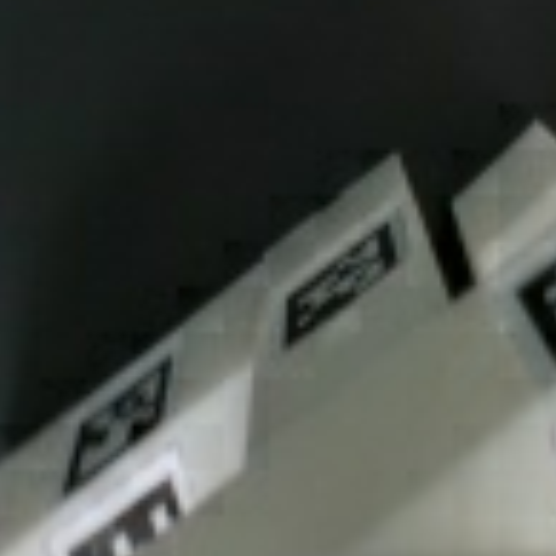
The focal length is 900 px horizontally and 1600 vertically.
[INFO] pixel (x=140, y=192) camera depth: 18.7 centimeters
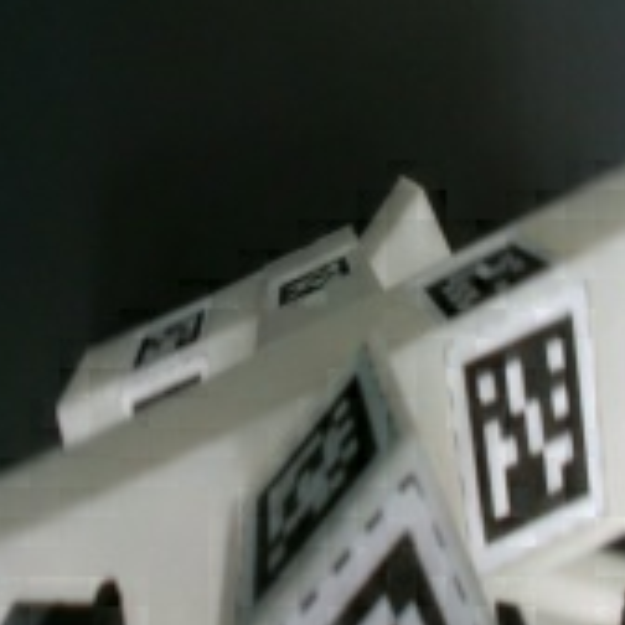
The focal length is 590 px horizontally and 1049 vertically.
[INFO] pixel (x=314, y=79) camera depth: 19.4 centimeters
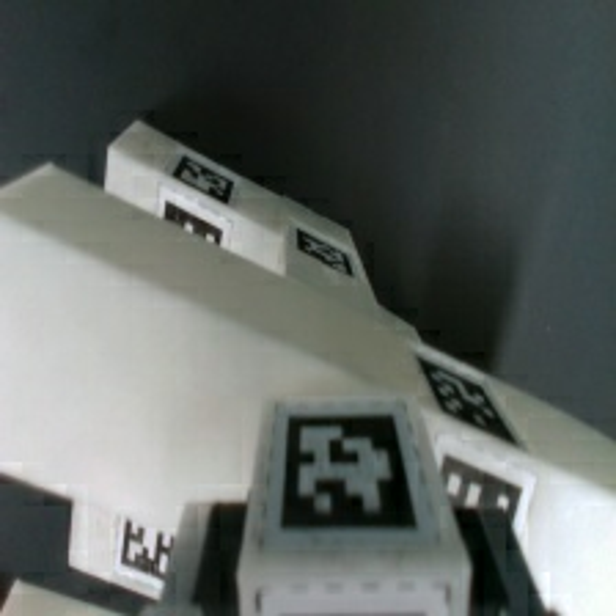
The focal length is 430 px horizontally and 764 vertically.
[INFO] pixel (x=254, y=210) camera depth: 16.2 centimeters
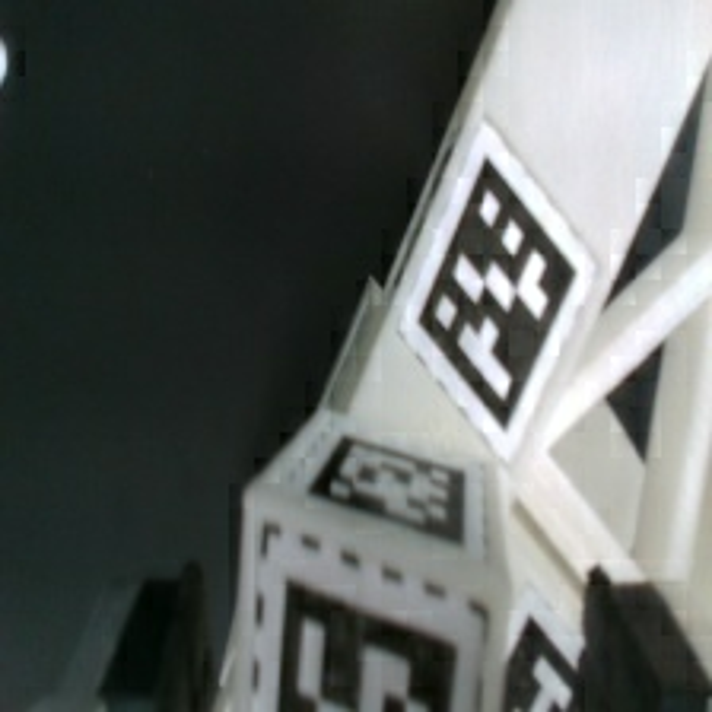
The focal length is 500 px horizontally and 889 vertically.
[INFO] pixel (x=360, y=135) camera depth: 18.2 centimeters
